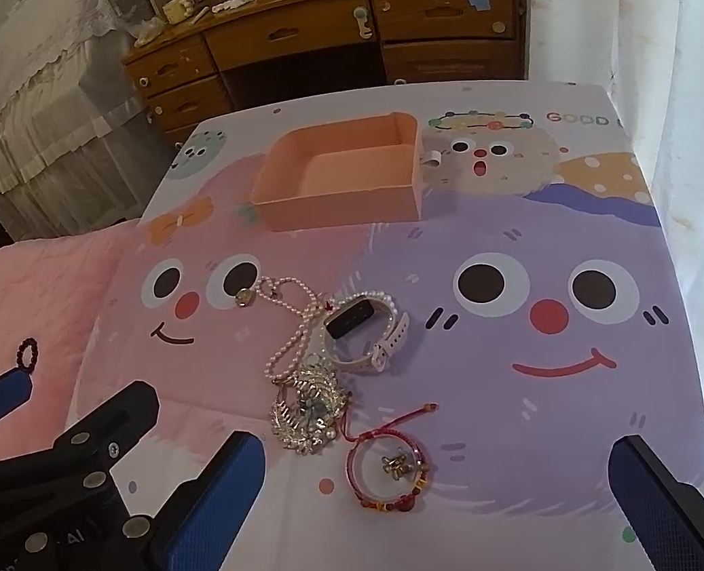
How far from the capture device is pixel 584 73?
21.25 inches

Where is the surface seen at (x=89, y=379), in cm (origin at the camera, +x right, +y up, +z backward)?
(-33.4, -10.4, -43.6)

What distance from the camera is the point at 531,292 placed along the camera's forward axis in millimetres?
337

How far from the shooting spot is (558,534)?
226 millimetres

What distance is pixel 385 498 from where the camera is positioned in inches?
11.00

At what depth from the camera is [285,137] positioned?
491 millimetres

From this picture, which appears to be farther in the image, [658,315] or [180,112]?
[180,112]

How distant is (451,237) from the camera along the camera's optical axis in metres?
0.392

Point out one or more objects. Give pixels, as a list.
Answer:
- red bracelet (389, 473)

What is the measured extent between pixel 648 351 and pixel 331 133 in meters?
0.420

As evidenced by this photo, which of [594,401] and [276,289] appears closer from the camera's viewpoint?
[594,401]

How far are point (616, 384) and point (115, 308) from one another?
0.565 metres

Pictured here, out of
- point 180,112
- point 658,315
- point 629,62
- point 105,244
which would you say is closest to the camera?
point 658,315

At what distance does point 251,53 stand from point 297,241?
2.903 feet

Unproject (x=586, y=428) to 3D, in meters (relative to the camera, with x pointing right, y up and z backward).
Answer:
(0.172, -0.107, -0.261)

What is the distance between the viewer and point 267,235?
464 millimetres

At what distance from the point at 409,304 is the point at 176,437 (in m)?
0.258

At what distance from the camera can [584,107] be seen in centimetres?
46.2
